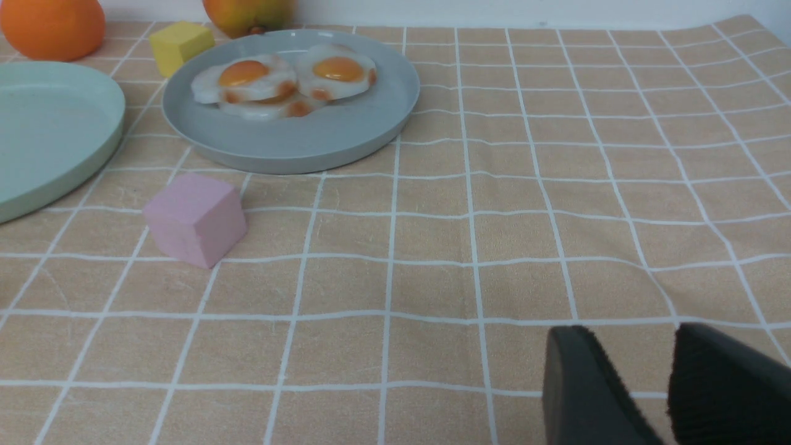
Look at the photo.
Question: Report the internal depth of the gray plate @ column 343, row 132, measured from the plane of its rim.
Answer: About 17 millimetres

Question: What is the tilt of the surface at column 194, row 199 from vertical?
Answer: About 89 degrees

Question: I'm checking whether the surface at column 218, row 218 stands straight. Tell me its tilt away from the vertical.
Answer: About 2 degrees

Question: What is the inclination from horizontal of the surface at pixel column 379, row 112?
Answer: About 2 degrees

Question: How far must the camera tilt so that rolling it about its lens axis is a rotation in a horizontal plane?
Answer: About 48 degrees

